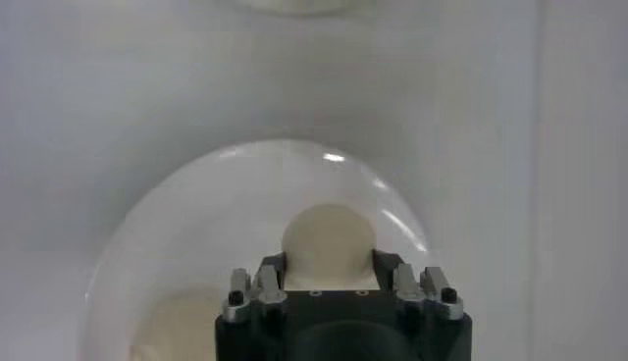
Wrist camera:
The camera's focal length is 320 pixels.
the point at (520,323) distance from lens ... 40 centimetres.
depth of the point at (261,74) ... 30 centimetres.
depth reading for the point at (197,44) ... 28 centimetres.
Euclidean distance the point at (197,44) to the point at (499,30) ... 34 centimetres.
the point at (499,30) camera range ... 37 centimetres.
